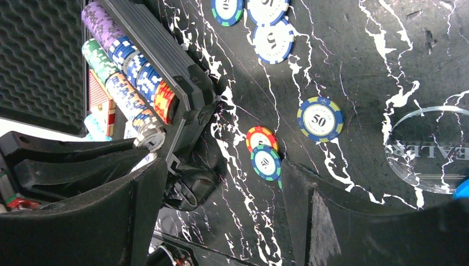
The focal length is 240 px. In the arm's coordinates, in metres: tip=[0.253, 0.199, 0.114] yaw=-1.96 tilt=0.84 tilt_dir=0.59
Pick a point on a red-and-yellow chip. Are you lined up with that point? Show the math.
Red-and-yellow chip: at (261, 138)
Spot straight below the gripper: (299, 120)
Offset right in the picture ≈ -0.040 m
Offset up in the picture ≈ -0.032 m
Picture right, in the arm's axes = (cos(yaw), sin(yaw)) = (cos(-1.96), sin(-1.96)) = (-0.379, -0.925)
Picture up, in the arm's axes = (-sin(yaw), cos(yaw)) = (0.925, -0.379)
Move = offset right × picture right + offset up × picture up = -0.040 × (-0.379, -0.925) + (-0.032) × (0.925, -0.379) = (-0.014, 0.049) m
New position = tip + move = (0.253, 0.199) + (-0.014, 0.049) = (0.239, 0.248) m
Length of the move = √((-0.014)² + 0.049²) = 0.051 m
Lined up (within 0.02 m)? 0.051 ≥ 0.02, so no
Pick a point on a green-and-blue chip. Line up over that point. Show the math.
Green-and-blue chip: at (265, 163)
Spot straight below the gripper: (299, 120)
Offset right in the picture ≈ -0.031 m
Offset up in the picture ≈ -0.055 m
Picture right, in the arm's axes = (cos(yaw), sin(yaw)) = (cos(-1.96), sin(-1.96)) = (-0.379, -0.925)
Picture up, in the arm's axes = (-sin(yaw), cos(yaw)) = (0.925, -0.379)
Move = offset right × picture right + offset up × picture up = -0.031 × (-0.379, -0.925) + (-0.055) × (0.925, -0.379) = (-0.039, 0.050) m
New position = tip + move = (0.253, 0.199) + (-0.039, 0.050) = (0.214, 0.249) m
Length of the move = √((-0.039)² + 0.050²) = 0.063 m
Lined up to begin with (within 0.02 m)? 0.063 ≥ 0.02, so no
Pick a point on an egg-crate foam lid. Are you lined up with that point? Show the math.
Egg-crate foam lid: at (39, 61)
Spot straight below the gripper: (299, 120)
Offset right in the picture ≈ -0.417 m
Offset up in the picture ≈ 0.023 m
Picture right, in the arm's axes = (cos(yaw), sin(yaw)) = (cos(-1.96), sin(-1.96)) = (-0.379, -0.925)
Picture up, in the arm's axes = (-sin(yaw), cos(yaw)) = (0.925, -0.379)
Move = offset right × picture right + offset up × picture up = -0.417 × (-0.379, -0.925) + 0.023 × (0.925, -0.379) = (0.179, 0.377) m
New position = tip + move = (0.253, 0.199) + (0.179, 0.377) = (0.432, 0.576) m
Length of the move = √(0.179² + 0.377²) = 0.417 m
Lined up (within 0.02 m)? 0.417 ≥ 0.02, so no
